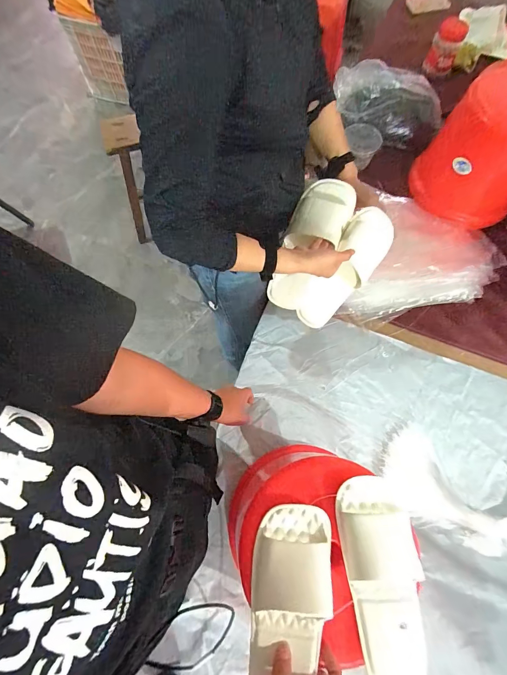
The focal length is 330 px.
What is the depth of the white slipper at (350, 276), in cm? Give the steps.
Opposite edges: (383, 212), (310, 327)
Physical size across the line of sight: about 29.9 cm
Size in pixels = sqrt((383 - 310)^2 + (327 - 212)^2) = 136 px
Distance = focal length * physical size / size in pixels = 330 * 29.9 / 136 = 72.6 cm
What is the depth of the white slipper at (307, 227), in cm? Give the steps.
Opposite edges: (339, 180), (276, 306)
Physical size across the line of sight: about 29.0 cm
Size in pixels = sqrt((339 - 276)^2 + (306 - 180)^2) = 141 px
Distance = focal length * physical size / size in pixels = 330 * 29.0 / 141 = 67.9 cm
